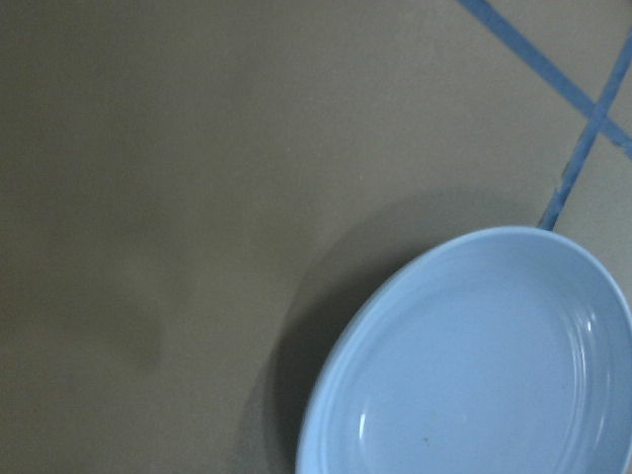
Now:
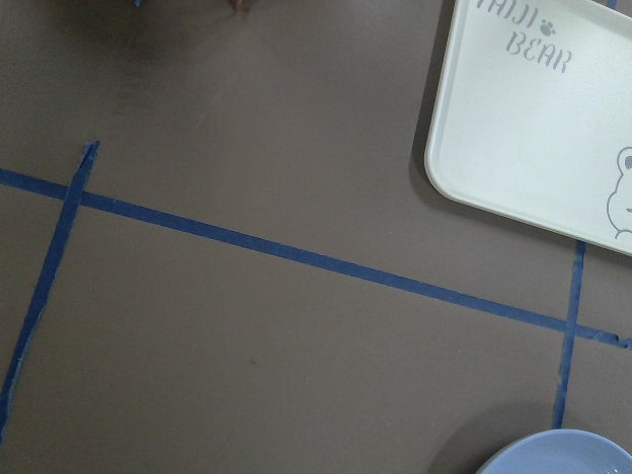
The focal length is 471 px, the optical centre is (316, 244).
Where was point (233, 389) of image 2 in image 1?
out of view
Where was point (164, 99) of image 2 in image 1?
out of view
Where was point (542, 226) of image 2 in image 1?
out of view
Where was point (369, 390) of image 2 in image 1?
[270, 73]
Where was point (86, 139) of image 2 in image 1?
out of view
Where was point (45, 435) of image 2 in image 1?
out of view
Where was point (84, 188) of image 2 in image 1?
out of view
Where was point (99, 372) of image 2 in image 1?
out of view
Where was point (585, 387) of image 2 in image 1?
[588, 210]
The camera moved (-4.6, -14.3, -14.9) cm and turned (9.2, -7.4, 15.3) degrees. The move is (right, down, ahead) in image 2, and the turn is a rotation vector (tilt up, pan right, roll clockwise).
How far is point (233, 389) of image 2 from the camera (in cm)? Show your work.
Match in image 1: out of view, so can't triangulate
Estimated depth ≈ 32.8 cm
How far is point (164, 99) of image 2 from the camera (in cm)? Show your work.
Match in image 1: out of view, so can't triangulate
Estimated depth ≈ 34.0 cm
